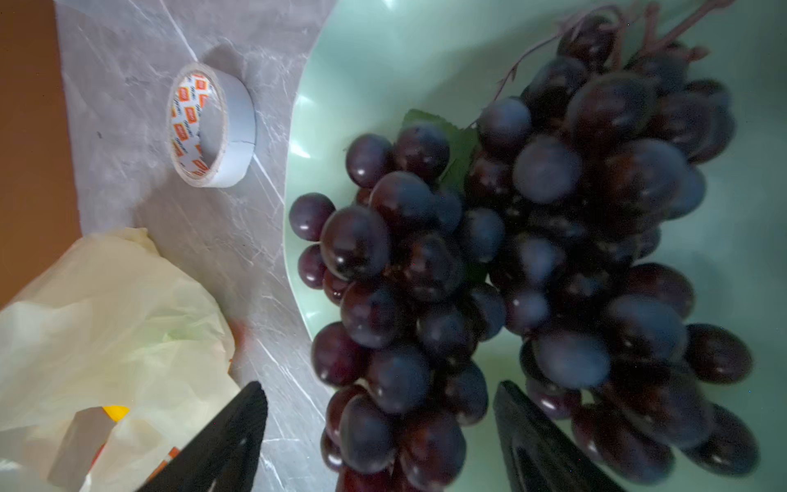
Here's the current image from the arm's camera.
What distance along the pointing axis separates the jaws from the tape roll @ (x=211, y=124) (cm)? 21.5
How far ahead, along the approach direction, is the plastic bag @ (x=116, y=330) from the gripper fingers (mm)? 80
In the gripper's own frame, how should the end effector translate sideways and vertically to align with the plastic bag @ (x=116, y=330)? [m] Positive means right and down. (-0.178, 0.048)
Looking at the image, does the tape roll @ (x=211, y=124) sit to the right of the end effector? no
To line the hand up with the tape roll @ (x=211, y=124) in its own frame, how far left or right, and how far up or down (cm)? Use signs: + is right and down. (-15.7, -6.1)
